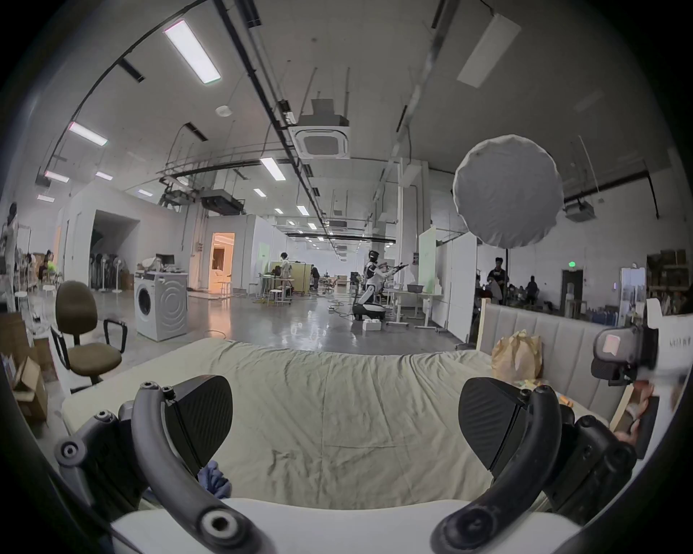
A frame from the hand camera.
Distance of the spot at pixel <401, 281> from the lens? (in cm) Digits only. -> 611.6
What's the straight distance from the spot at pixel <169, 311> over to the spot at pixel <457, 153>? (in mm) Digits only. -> 7969
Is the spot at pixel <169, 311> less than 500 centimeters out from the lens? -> yes
